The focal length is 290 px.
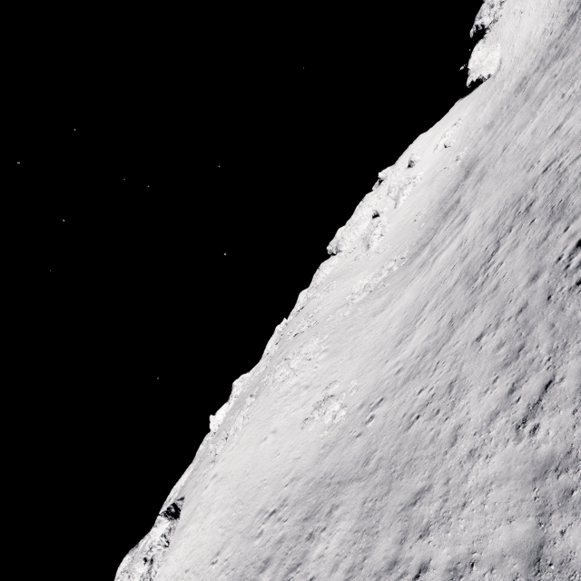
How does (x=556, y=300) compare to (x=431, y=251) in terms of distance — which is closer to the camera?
(x=556, y=300)

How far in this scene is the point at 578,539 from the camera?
17.2 feet

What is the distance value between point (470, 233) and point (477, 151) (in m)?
32.8

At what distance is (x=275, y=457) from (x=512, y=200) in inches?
960

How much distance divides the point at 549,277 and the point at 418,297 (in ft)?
39.3

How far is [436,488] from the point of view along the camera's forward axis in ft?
29.0

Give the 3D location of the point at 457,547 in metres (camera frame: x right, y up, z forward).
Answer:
(4.04, -6.25, 7.05)

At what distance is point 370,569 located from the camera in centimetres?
882

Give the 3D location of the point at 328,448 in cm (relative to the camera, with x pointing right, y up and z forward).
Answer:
(222, -930, 1716)

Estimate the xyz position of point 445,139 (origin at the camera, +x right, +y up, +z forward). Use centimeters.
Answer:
(3600, 3515, 6756)

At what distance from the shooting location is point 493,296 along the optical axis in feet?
44.5

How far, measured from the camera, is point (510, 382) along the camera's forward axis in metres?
9.19

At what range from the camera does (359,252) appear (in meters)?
60.0

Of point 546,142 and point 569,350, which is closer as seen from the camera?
point 569,350

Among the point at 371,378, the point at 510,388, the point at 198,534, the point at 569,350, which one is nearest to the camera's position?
the point at 569,350

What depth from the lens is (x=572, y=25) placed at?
128ft

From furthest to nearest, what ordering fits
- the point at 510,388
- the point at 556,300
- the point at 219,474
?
the point at 219,474
the point at 556,300
the point at 510,388

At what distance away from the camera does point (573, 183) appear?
545 inches

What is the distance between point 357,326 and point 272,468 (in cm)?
1450

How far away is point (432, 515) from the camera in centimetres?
829

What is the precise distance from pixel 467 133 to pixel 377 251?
33.8m

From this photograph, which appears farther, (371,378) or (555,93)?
(555,93)

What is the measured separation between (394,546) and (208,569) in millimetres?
15361
